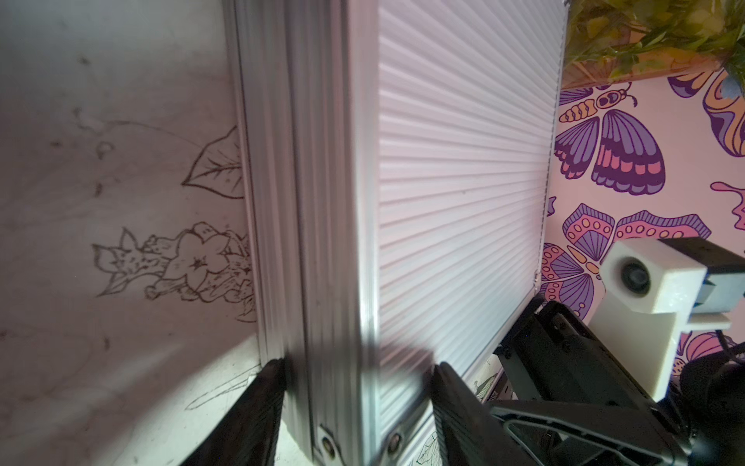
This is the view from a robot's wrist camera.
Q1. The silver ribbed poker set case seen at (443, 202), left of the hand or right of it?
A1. Pretty sure it's right.

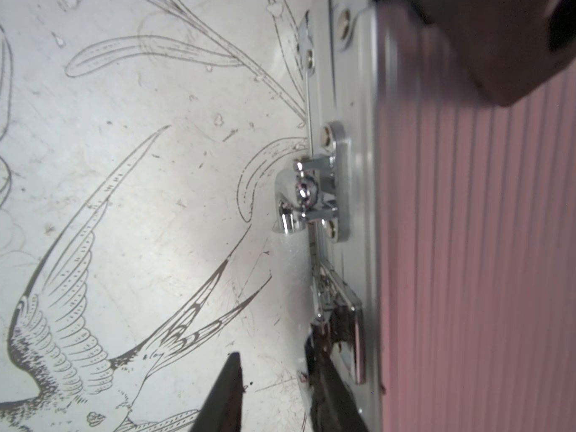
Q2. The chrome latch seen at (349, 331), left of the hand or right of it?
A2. Pretty sure it's right.

